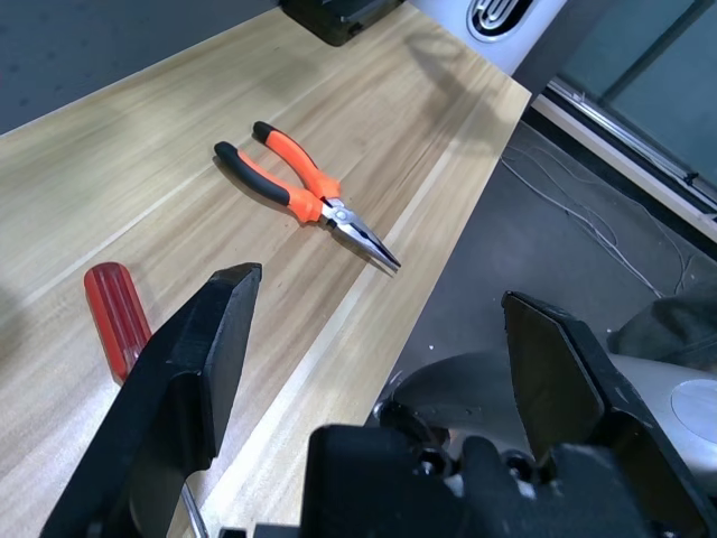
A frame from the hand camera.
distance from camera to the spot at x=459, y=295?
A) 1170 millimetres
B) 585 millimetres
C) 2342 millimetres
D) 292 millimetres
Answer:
A) 1170 millimetres
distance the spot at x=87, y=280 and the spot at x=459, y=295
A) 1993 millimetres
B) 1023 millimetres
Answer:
B) 1023 millimetres
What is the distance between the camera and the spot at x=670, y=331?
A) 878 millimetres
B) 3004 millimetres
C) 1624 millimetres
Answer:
A) 878 millimetres
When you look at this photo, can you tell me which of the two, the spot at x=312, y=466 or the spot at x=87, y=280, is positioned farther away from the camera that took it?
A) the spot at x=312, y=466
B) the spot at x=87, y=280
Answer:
B) the spot at x=87, y=280
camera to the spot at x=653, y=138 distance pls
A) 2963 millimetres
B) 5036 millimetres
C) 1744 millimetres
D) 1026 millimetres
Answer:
C) 1744 millimetres
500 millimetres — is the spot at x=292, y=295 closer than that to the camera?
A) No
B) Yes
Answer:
B) Yes
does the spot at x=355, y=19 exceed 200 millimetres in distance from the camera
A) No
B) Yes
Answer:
B) Yes
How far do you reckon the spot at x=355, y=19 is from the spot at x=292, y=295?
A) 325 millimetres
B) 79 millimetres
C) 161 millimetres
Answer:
A) 325 millimetres
